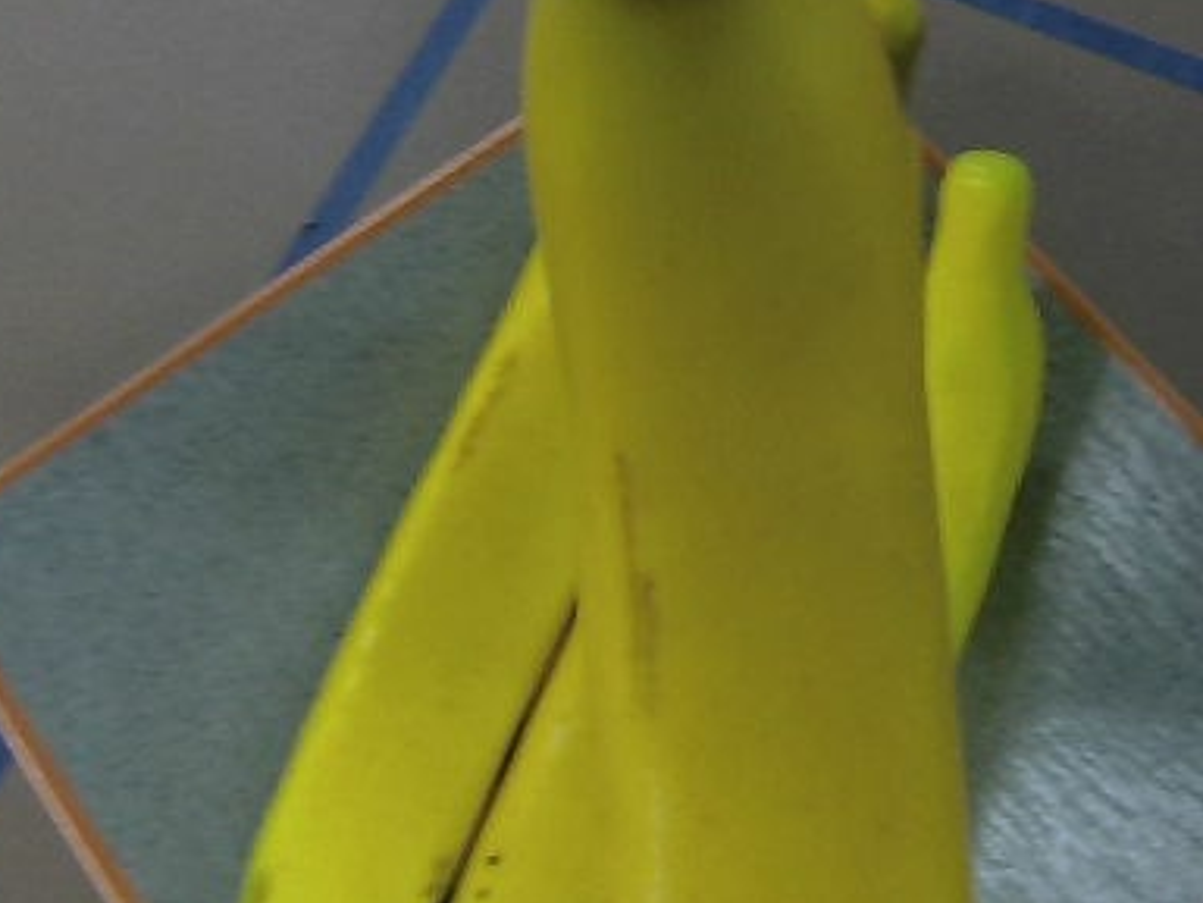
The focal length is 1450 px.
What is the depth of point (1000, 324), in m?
0.262
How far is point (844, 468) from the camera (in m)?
0.118
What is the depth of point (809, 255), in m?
0.115
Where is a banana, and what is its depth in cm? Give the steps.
Location: (715, 126)
Opposite edges: (581, 529), (934, 503)
Span in the image = √((934 - 581)² + (529 - 503)²) = 354 px
Physical span ≈ 3.0 cm
Depth = focal length · physical span / span in the image = 1450 · 3.0 / 354 = 12.3 cm
